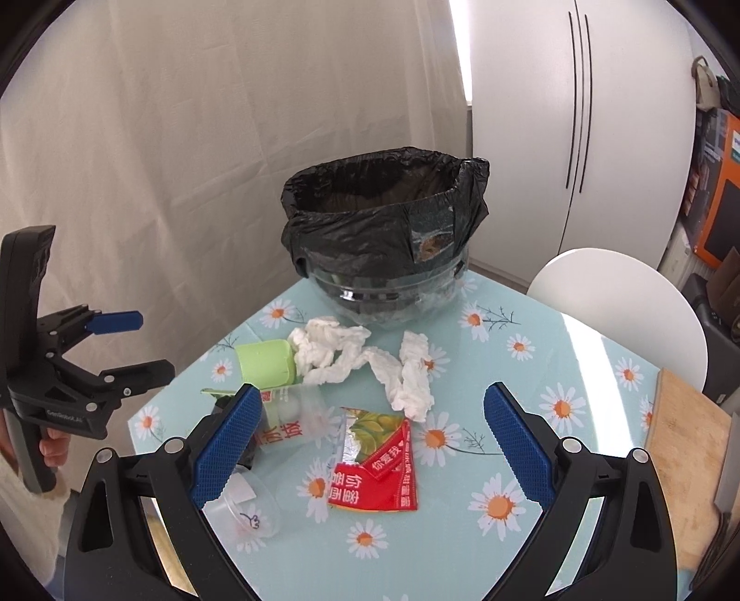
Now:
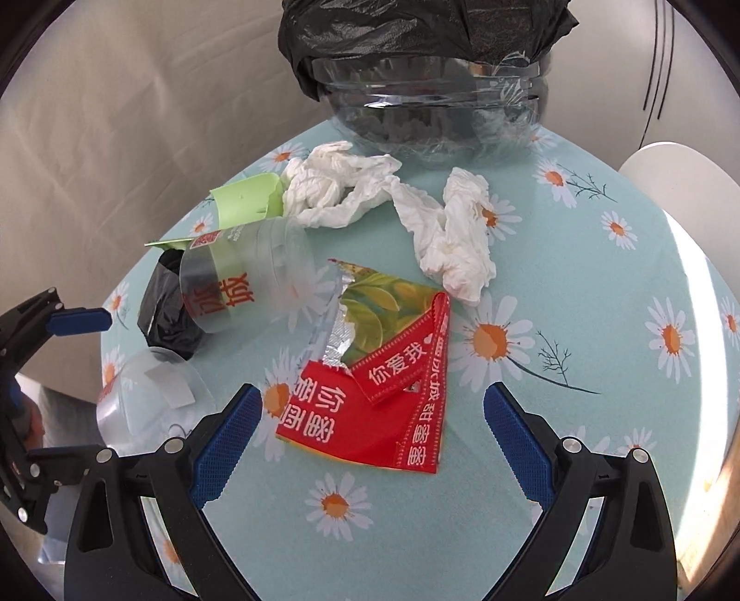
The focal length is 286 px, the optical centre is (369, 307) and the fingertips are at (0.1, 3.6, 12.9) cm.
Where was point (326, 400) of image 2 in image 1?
[351, 482]
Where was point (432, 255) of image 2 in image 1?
[397, 402]
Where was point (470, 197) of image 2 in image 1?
[416, 360]
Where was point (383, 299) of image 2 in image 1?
[373, 426]
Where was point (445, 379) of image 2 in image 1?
[413, 462]
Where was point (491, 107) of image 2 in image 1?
[427, 291]
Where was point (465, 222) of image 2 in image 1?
[414, 377]
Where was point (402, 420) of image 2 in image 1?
[394, 485]
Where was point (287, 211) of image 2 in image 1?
[299, 369]
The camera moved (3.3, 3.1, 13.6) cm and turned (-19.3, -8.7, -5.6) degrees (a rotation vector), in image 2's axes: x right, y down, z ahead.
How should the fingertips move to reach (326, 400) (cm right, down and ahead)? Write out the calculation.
Match in image 1: (351, 482)
Lens distortion: too large to triangulate
Estimated depth: about 14.5 cm
Right of the camera: about -2.3 cm
Down from the camera: about 4.9 cm
Offset = (right, down, depth) - fingertips = (-2.3, 4.9, 14.5) - (0.1, 3.6, 12.9) = (-2.4, 1.3, 1.6) cm
Would closing now pinch that exact spot? maybe
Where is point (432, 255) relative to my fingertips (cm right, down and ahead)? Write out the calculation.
Match in image 1: (397, 402)
Lens distortion: too large to triangulate
Estimated depth: about 14.5 cm
Right of the camera = (x - centre x) * depth / focal length = (432 - 369) * 14.5 / 286 = 3.2 cm
Down from the camera = (y - centre y) * depth / focal length = (255 - 307) * 14.5 / 286 = -2.6 cm
Offset = (right, down, depth) - fingertips = (3.2, -2.6, 14.5) - (0.1, 3.6, 12.9) = (3.1, -6.2, 1.6) cm
Would closing now pinch that exact spot? no
